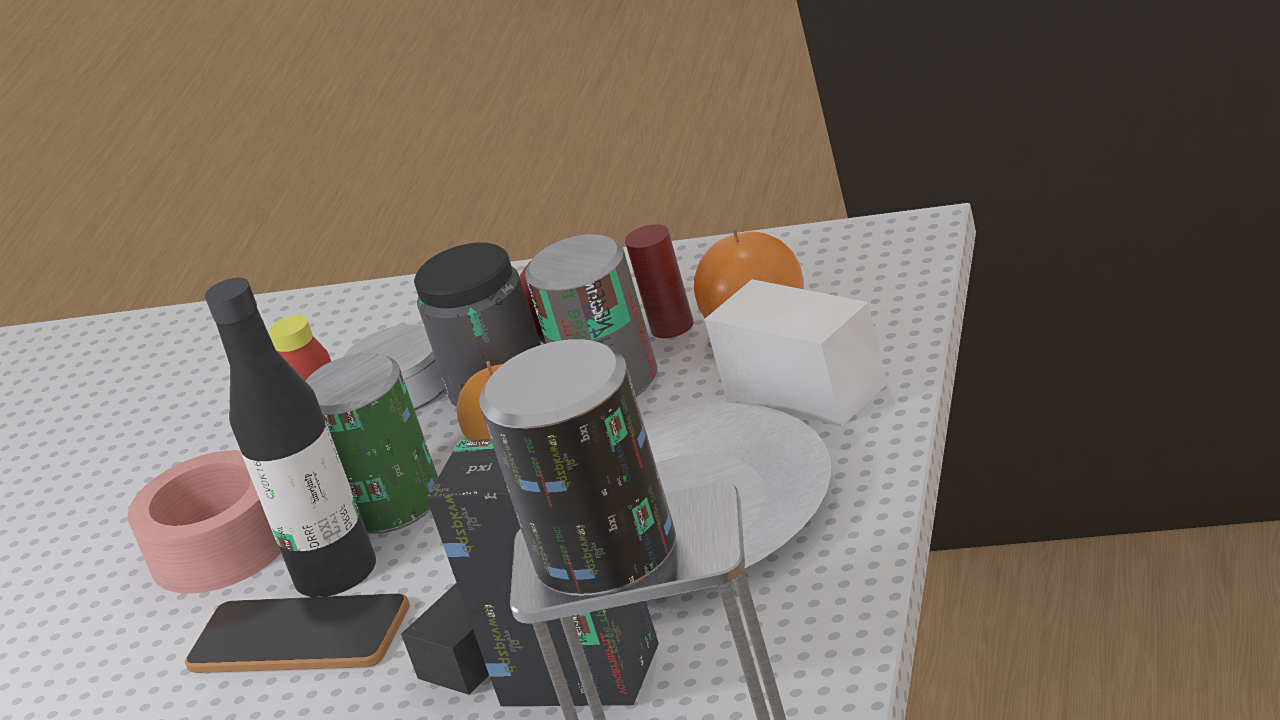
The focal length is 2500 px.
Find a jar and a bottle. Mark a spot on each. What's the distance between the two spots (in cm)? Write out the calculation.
Jar: pixel (473, 311), depth ≈ 182.1 cm
Bottle: pixel (289, 453), depth ≈ 165.7 cm
Gap in the image plane ≈ 14.8 cm
Depth gap = 182.1 - 165.7 = 16.4 cm
Straight-line distance = sqrt(gap in the image plane^2 + depth gap^2) = sqrt(14.8^2 + 16.4^2) = 22.1 cm
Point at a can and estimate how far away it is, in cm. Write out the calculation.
Pixel: (376, 438)
Edges: (345, 356), (412, 522)
Span in the image = sqrt((412 - 345)^2 + (522 - 356)^2) = 179 px
Physical span ≈ 12.6 cm
Distance from the camera = focal length * physical span / span in the image = 2500 * 12.6 / 179 = 176.0 cm
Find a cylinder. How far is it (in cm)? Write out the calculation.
Pixel: (659, 281)
Edges: (643, 226), (675, 336)
Span in the image = sqrt((675 - 643)^2 + (336 - 226)^2) = 115 px
Physical span ≈ 8.8 cm
Distance from the camera = focal length * physical span / span in the image = 2500 * 8.8 / 115 = 191.3 cm
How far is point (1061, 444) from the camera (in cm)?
283.7
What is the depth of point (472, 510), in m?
1.48
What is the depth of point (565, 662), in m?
1.52
